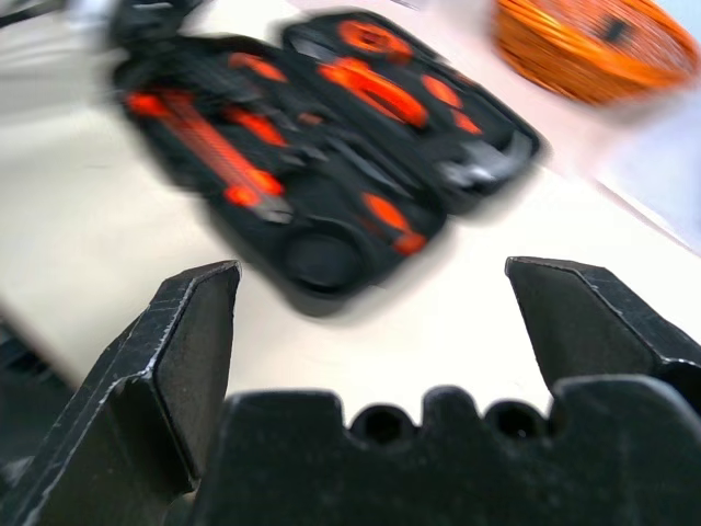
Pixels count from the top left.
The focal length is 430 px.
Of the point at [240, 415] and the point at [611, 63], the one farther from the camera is the point at [611, 63].
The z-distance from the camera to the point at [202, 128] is 294 mm.
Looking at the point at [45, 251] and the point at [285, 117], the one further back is the point at [285, 117].
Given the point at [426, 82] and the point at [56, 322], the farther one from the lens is the point at [426, 82].
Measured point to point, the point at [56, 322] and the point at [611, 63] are 494 mm apart.
